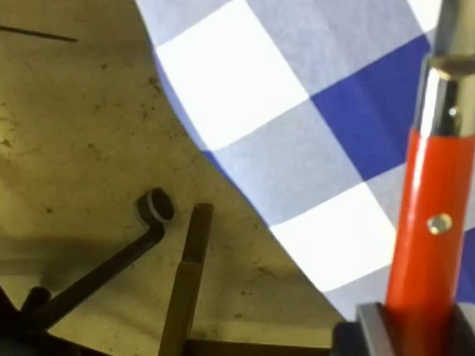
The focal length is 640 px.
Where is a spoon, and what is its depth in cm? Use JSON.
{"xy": [438, 179], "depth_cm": 14.0}
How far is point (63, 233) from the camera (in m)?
1.332
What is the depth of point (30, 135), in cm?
118.6
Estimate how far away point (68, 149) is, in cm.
119.9
